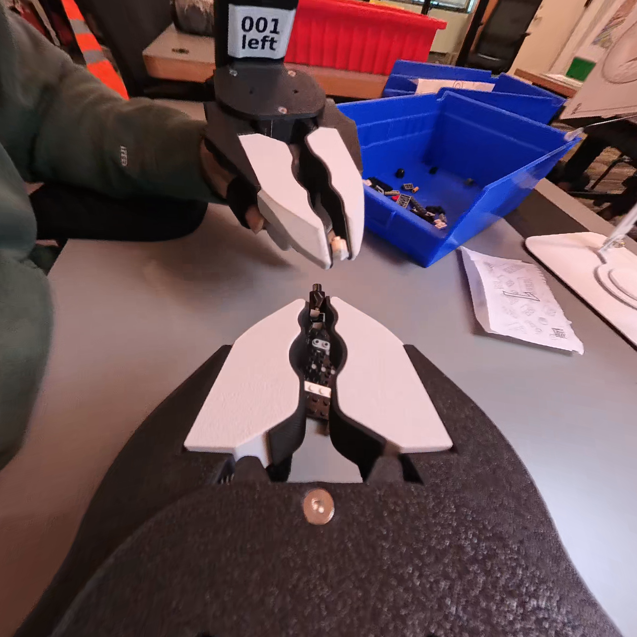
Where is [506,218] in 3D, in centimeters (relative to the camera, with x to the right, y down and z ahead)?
(28.8, -15.3, 40.8)

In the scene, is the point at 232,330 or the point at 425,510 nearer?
the point at 425,510

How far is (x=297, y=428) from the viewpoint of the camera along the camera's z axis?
72 millimetres

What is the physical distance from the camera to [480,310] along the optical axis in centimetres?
27.1

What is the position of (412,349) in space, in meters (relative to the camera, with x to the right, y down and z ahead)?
(0.033, 0.011, 0.094)

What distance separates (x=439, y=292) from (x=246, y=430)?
0.272 meters

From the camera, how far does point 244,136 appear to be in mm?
158

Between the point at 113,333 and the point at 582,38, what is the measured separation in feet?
18.782

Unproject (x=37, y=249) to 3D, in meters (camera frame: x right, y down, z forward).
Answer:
(-0.272, -0.067, 0.260)

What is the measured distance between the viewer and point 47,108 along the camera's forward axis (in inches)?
9.86

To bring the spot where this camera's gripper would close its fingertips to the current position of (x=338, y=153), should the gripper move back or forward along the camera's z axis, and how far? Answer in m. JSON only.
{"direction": "forward", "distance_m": 0.025}

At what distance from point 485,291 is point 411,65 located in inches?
24.20

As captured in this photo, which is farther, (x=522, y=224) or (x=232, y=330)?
(x=522, y=224)

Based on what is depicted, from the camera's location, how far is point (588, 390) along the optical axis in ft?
0.764

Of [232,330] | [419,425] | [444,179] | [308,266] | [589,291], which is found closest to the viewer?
[419,425]

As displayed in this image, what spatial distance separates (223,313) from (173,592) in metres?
0.213

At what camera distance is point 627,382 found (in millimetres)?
243

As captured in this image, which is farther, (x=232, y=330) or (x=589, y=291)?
(x=589, y=291)

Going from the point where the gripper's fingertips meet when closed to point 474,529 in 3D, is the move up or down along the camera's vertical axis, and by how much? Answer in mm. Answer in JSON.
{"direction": "down", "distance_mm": 45}

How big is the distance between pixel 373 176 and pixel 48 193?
417mm

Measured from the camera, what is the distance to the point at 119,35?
72.5 cm

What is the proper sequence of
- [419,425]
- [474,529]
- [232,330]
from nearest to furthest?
[474,529] → [419,425] → [232,330]

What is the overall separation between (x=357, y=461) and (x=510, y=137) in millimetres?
533

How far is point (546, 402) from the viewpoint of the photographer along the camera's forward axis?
221mm

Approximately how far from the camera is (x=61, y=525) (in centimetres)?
14.1

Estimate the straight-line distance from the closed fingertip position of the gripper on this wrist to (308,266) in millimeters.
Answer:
153

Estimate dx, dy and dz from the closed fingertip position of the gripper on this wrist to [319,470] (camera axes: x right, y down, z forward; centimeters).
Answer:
(0.1, 10.6, 2.7)
